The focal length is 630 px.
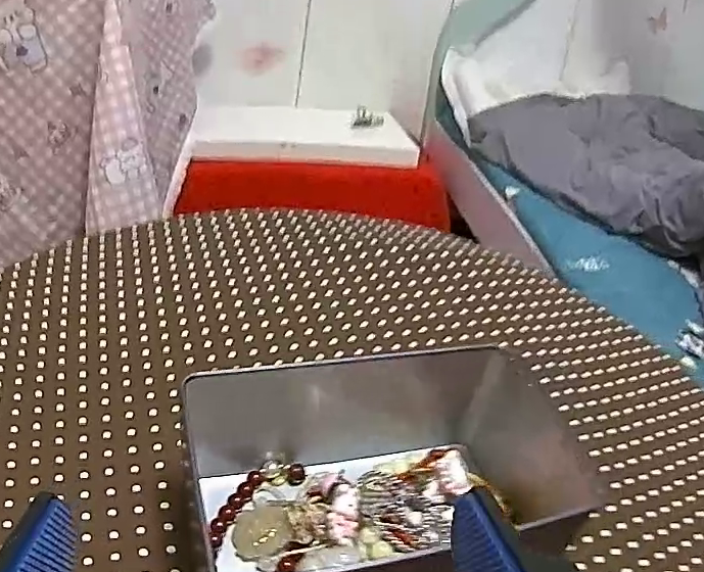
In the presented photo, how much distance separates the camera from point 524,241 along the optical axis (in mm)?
1227

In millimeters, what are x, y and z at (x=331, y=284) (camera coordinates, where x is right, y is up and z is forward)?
(-13, 1, 414)

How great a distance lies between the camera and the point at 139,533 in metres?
0.238

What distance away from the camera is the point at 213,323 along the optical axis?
1.195 ft

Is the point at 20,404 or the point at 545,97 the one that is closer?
the point at 20,404

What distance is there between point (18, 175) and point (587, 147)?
1.178 meters

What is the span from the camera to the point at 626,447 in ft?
1.078

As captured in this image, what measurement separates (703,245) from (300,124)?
1.000m

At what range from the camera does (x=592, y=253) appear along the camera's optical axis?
44.80 inches

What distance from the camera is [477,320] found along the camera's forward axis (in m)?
0.405

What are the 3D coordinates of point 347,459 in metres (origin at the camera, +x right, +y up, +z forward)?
(-0.001, -0.080, 0.286)

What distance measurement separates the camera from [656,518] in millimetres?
286

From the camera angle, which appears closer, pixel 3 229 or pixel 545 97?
pixel 3 229

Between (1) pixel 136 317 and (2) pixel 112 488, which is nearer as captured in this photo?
(2) pixel 112 488

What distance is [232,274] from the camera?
1.339 feet

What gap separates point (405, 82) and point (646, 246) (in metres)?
0.847

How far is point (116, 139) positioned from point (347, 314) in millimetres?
657

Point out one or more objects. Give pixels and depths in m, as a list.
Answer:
- open metal tin (525, 436): 0.260 m
- white lid (293, 136): 1.501 m
- round brown polka-dot table (76, 421): 0.283 m
- pink checked cloth (25, 104): 0.870 m
